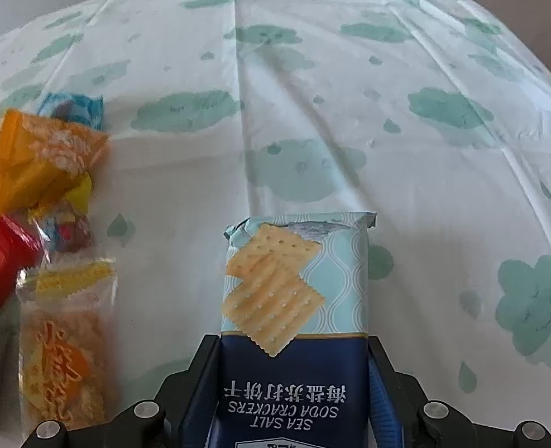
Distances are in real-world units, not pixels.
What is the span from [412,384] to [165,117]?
0.659ft

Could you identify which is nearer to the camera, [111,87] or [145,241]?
[145,241]

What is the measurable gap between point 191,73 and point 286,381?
22.2cm

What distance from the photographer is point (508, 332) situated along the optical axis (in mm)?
130

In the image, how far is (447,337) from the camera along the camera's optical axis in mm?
131

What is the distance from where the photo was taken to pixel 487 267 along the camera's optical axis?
14.9 cm

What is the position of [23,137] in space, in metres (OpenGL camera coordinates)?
(-0.134, 0.049, -0.143)

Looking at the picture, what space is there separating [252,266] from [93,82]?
227 mm

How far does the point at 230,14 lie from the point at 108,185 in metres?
0.23

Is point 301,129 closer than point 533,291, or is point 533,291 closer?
point 533,291

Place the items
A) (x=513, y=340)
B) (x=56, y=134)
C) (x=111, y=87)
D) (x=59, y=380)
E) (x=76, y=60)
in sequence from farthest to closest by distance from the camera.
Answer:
(x=76, y=60), (x=111, y=87), (x=56, y=134), (x=513, y=340), (x=59, y=380)

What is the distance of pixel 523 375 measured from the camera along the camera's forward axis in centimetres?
11.8

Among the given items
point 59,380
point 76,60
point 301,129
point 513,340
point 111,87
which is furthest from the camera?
point 76,60

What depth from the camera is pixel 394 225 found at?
0.16 metres

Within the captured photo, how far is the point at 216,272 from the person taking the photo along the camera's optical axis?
0.15 metres

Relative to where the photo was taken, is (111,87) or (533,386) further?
(111,87)

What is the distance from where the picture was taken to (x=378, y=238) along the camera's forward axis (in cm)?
15.8

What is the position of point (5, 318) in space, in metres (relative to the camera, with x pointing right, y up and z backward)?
(-0.127, -0.040, -0.119)

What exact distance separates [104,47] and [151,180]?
0.684ft

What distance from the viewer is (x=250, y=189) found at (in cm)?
17.4

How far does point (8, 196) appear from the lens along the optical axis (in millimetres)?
131

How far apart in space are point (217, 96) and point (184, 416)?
0.648 feet

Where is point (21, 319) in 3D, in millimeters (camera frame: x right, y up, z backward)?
(-111, -38, -115)
